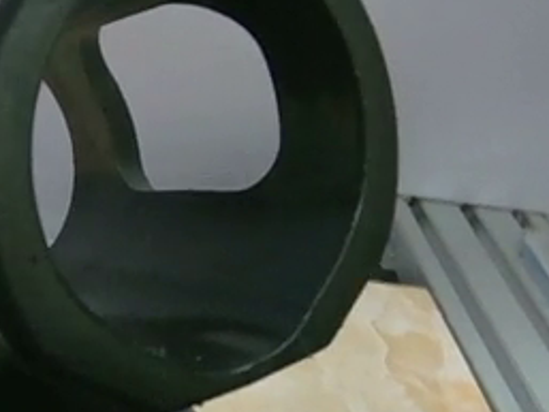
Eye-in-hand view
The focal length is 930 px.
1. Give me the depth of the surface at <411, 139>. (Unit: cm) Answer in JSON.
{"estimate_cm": 50.2}
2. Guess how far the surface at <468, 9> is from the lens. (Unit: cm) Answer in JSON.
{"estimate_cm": 45.9}
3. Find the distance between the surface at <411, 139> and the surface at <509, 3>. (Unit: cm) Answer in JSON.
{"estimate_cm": 7.9}
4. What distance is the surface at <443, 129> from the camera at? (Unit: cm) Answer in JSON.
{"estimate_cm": 50.1}
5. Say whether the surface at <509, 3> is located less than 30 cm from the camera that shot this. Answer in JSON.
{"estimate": false}
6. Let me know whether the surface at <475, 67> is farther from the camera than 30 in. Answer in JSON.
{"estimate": false}
